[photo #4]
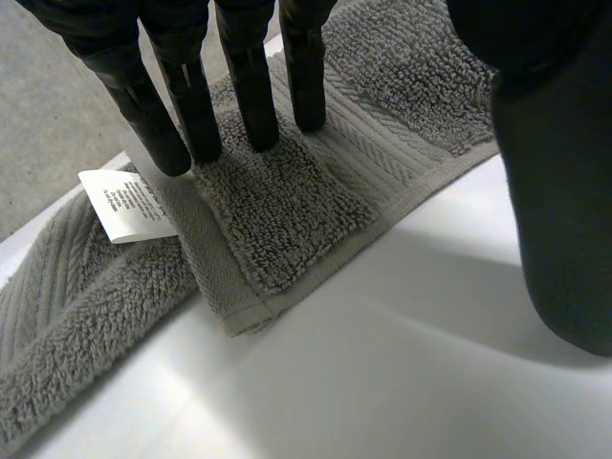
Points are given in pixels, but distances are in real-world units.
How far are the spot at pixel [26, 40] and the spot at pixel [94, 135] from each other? 5.4 inches
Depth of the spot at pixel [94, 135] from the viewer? 22.1 inches
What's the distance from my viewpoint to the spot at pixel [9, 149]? 19.6 inches
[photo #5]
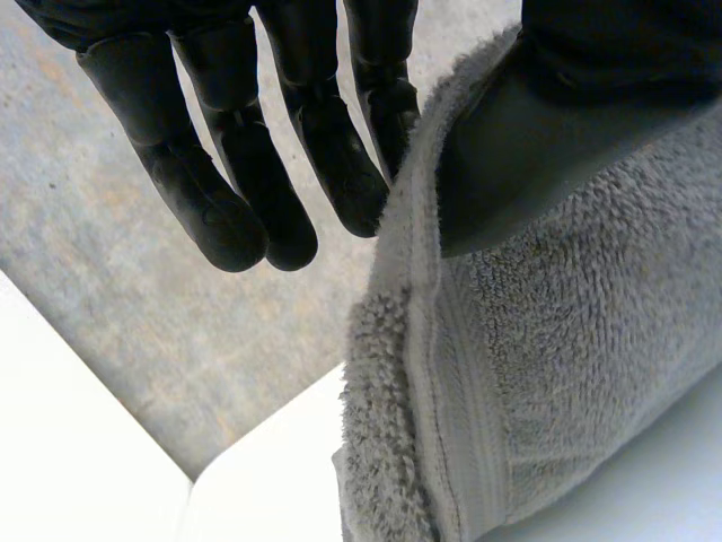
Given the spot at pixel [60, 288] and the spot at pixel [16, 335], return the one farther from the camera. The spot at pixel [60, 288]
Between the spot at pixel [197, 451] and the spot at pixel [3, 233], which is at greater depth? The spot at pixel [197, 451]
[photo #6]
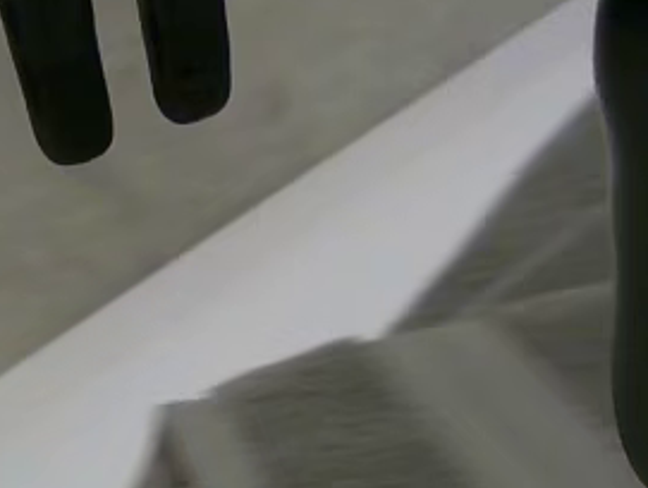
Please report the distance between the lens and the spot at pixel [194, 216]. 31.8 inches
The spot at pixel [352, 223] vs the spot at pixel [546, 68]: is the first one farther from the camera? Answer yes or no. No
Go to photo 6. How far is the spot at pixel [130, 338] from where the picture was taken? 25.8 inches
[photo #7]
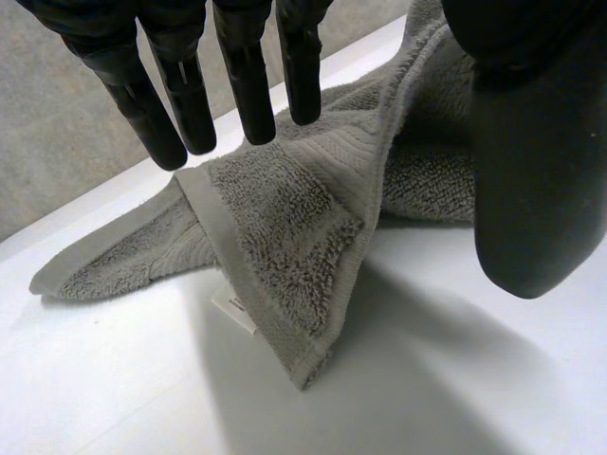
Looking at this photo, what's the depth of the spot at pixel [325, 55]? 27.2 inches
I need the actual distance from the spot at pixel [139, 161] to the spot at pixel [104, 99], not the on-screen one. 4.2 inches
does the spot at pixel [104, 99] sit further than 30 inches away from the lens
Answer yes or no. No
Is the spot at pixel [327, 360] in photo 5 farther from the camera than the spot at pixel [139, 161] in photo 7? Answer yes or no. Yes
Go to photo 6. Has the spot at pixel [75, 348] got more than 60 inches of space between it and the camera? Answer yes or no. No
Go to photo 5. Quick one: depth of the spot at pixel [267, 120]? 26.4 inches
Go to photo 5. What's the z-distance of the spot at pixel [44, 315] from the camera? 24.8 inches
